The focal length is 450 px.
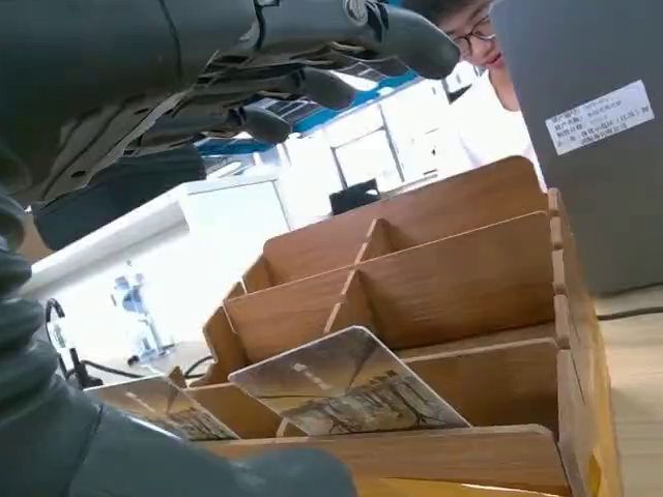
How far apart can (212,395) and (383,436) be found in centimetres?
11.0

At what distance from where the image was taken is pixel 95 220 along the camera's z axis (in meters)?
0.72

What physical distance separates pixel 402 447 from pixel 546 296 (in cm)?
12.4

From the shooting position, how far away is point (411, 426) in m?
0.15

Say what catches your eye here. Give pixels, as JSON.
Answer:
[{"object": "card", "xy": [349, 385]}]

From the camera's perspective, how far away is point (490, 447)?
5.41 inches

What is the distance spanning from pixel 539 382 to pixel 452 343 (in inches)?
3.81

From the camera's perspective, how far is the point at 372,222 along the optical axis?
0.32m

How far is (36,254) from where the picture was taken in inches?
35.06

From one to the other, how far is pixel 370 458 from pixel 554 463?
62 millimetres

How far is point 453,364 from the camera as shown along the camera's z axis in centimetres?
16.9

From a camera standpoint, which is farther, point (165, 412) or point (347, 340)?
point (165, 412)

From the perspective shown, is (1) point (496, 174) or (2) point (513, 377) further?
(1) point (496, 174)

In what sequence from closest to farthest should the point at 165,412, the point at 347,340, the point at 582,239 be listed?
1. the point at 347,340
2. the point at 165,412
3. the point at 582,239

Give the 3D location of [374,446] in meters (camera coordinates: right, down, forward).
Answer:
(0.015, 0.071, 0.157)

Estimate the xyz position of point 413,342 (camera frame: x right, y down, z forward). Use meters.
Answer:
(0.050, 0.056, 0.265)

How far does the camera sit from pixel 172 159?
776 mm

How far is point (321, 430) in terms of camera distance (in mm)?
167
